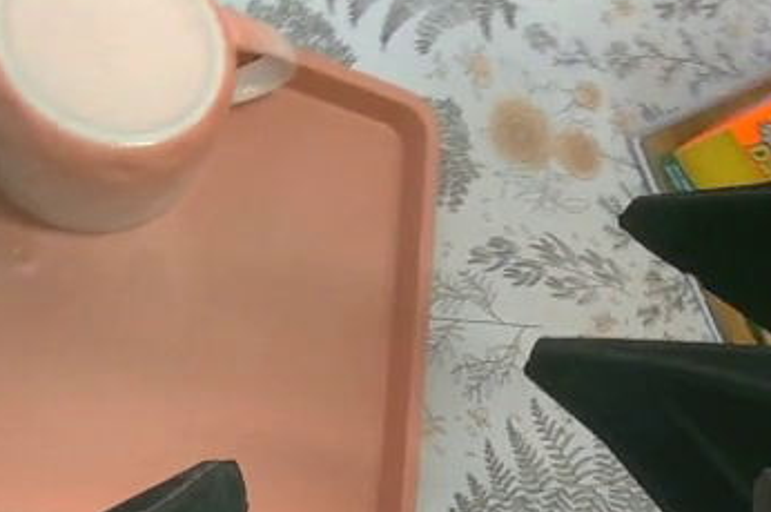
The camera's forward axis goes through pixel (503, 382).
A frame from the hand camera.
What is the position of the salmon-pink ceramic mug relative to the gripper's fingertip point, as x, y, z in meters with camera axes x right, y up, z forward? (-0.128, 0.117, 0.130)
